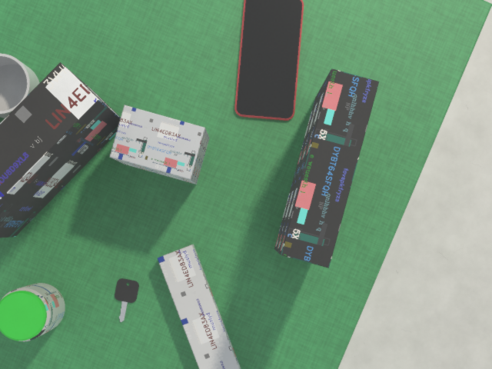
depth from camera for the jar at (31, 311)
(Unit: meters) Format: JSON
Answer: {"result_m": 1.35}
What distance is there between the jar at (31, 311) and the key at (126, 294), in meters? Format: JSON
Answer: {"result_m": 0.17}
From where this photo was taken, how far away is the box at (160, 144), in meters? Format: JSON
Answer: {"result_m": 1.33}
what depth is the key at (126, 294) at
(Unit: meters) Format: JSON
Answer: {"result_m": 1.48}
